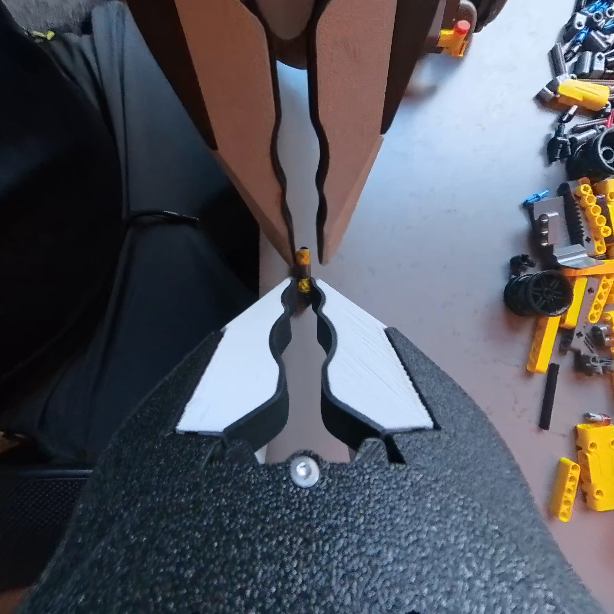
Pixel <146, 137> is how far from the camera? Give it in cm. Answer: 25.8 cm.
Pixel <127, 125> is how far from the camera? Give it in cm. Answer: 25.5 cm.
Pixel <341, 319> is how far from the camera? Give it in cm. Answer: 10.2 cm.
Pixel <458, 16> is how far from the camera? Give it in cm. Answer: 15.8 cm.
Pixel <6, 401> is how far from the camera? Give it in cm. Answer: 23.7 cm.
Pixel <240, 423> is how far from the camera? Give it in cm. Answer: 6.4 cm.
